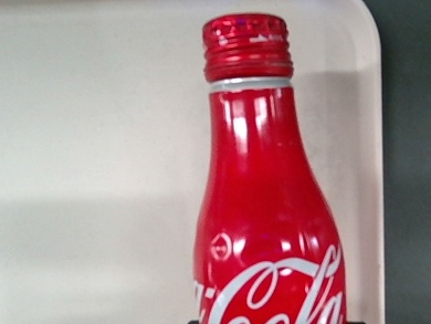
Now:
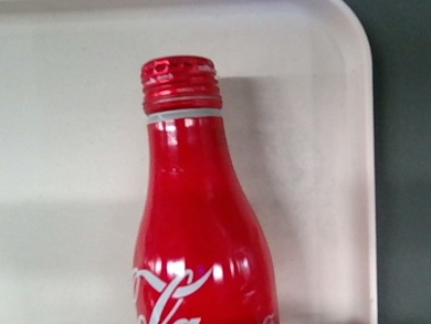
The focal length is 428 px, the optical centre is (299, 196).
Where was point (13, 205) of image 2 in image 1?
[51, 179]
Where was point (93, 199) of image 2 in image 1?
[123, 174]
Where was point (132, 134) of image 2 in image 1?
[159, 114]
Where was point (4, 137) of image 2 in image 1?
[43, 117]
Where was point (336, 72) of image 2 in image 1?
[347, 58]
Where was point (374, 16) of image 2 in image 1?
[382, 6]
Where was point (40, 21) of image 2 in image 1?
[76, 10]
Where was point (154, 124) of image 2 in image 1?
moved
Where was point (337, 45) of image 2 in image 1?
[348, 34]
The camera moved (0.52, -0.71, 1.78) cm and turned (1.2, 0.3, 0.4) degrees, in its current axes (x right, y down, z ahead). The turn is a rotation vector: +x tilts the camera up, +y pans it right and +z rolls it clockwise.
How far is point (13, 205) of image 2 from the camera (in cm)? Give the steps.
Same point in image 1: (51, 179)
Lens distortion: small
Without the rotation = (51, 179) rotated by (-1.2, -0.3, -0.4) degrees = (48, 190)
Disparity in x = 48 - 13 = 35 px
Pixels from centre = 48 - 299 = -251 px
Depth = (focal length * move right - pixels from centre * move ahead) / disparity = (428 * 0.52 - (-251) * 1.78) / 35 = (222.56 - (-446.78)) / 35 = 669.34 / 35 = 19.1 cm
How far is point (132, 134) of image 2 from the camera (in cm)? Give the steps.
Same point in image 1: (159, 114)
Lens distortion: small
Without the rotation = (159, 114) rotated by (-1.2, -0.3, -0.4) degrees = (157, 124)
Disparity in x = 157 - 132 = 25 px
Pixels from centre = 157 - 299 = -142 px
Depth = (focal length * move right - pixels from centre * move ahead) / disparity = (428 * 0.52 - (-142) * 1.78) / 25 = (222.56 - (-252.76)) / 25 = 475.32 / 25 = 19.0 cm
